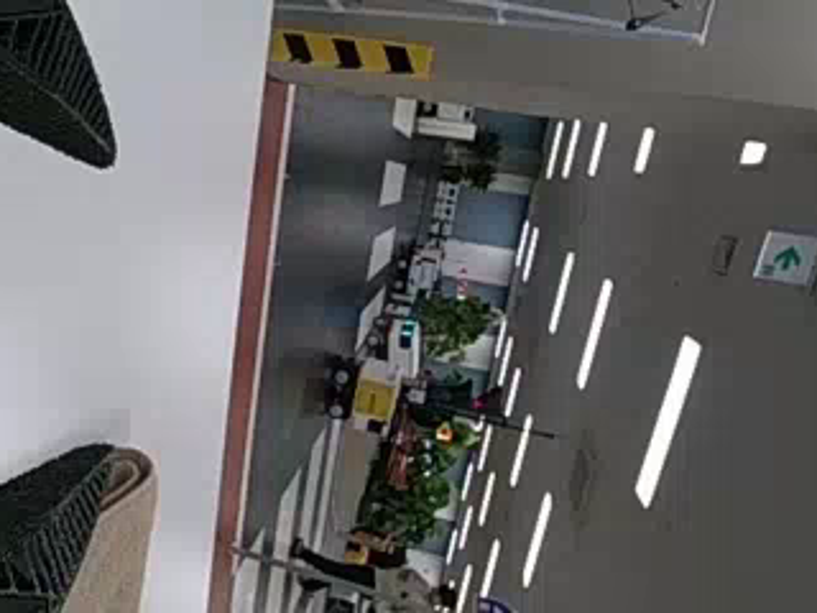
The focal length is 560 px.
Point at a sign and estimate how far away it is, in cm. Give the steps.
Pixel: (787, 261)
Edge pixels: (783, 283), (793, 233)
Apparent size = √((793 − 783)² + (283 − 233)²) = 51 px
Real size ≈ 23.5 cm
Depth = focal length × real size ÷ apparent size = 560 × 23.5 ÷ 51 = 258.0 cm
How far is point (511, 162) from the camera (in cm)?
1275.2
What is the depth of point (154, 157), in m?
0.393
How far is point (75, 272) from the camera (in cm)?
33.7
